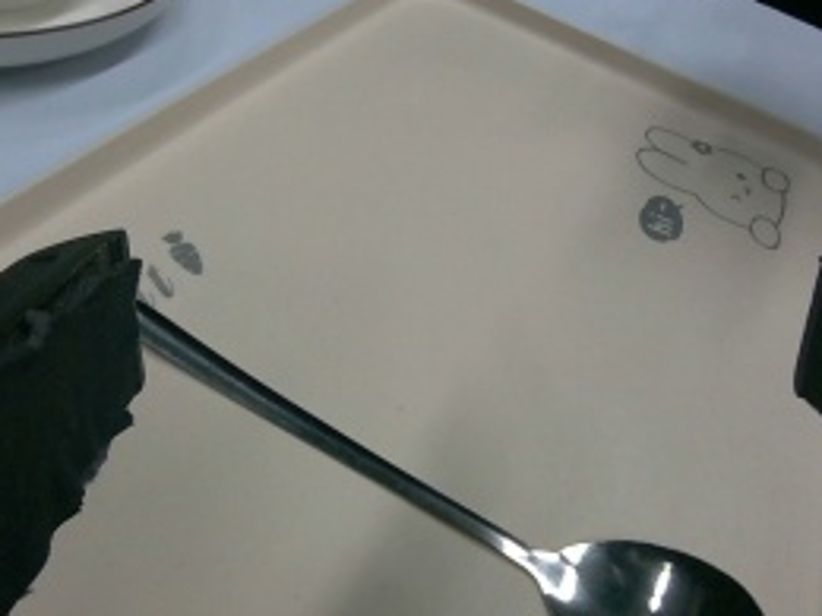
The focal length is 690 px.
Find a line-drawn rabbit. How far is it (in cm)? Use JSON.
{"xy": [719, 184], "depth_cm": 31.8}
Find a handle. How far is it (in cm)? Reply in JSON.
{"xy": [333, 440], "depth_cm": 18.5}
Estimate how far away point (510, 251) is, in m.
0.255
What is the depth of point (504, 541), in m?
0.176
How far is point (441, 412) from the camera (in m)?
0.200
